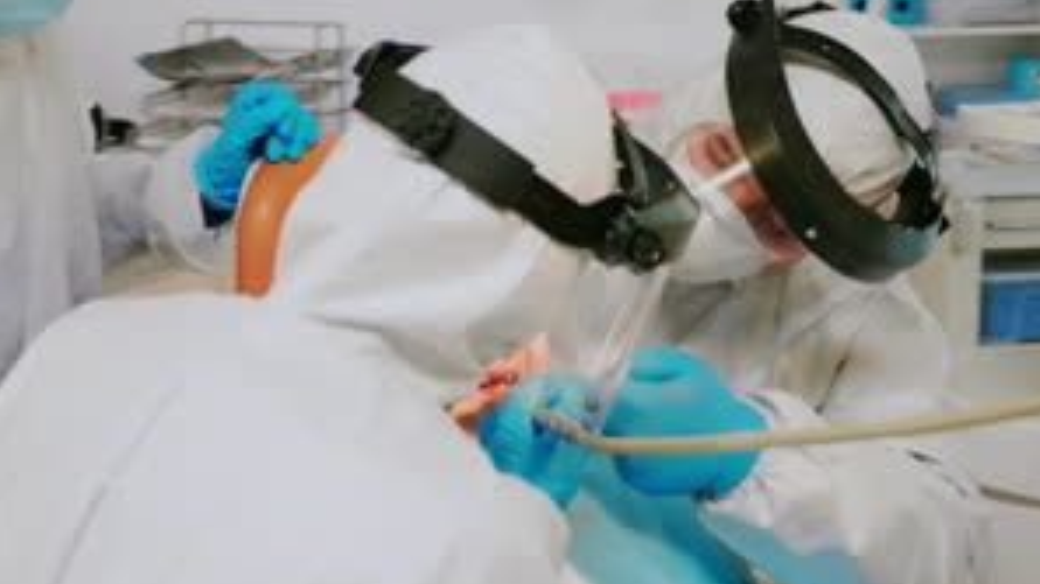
**Compute the depth of the face shield @ [551, 211] in camera coordinates.**
Around 109.3 centimetres.

**How far off is the blue nitrile glove @ [681, 410] from whoever took this picture?**
132.8 centimetres.

**What's the spatial distance between the spot at pixel [110, 459] and the face shield @ [551, 211]?**
About 34.9 centimetres apart.

**For this image, determine the depth of the spot at pixel [376, 173].**
Somewhere near 111.9 centimetres.

**Farther one, the spot at pixel [915, 379] or the spot at pixel [484, 229]?**
the spot at pixel [915, 379]

**Distance of the spot at pixel [110, 459] from the lens?**
Approximately 97.7 centimetres.

**Length of the straight line joining the spot at pixel [376, 173] and the blue nitrile glove @ [681, 410]?**
Best guess: 38.7 centimetres.

**What's the 3D distance the spot at pixel [915, 379] to the spot at pixel [484, 229]?**
That's roughly 66.5 centimetres.

